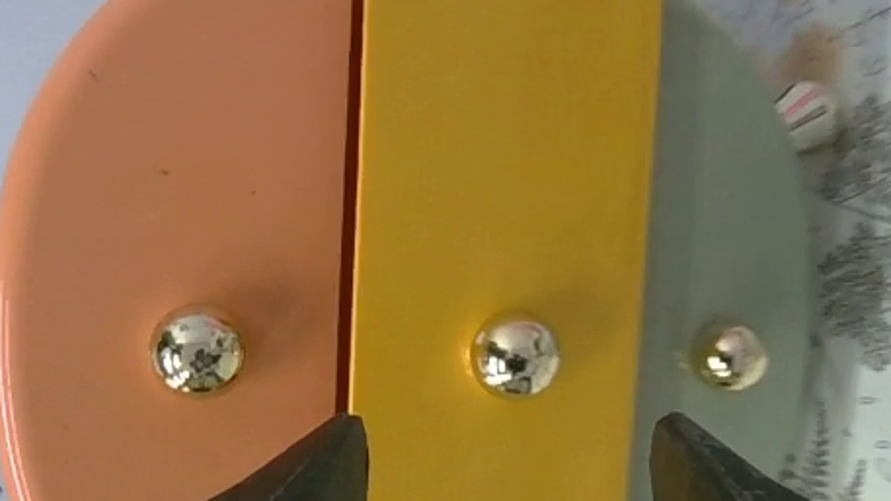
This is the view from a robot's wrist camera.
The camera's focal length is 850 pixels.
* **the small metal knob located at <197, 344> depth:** 191 millimeters.
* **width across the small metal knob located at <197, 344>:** 20 millimeters.
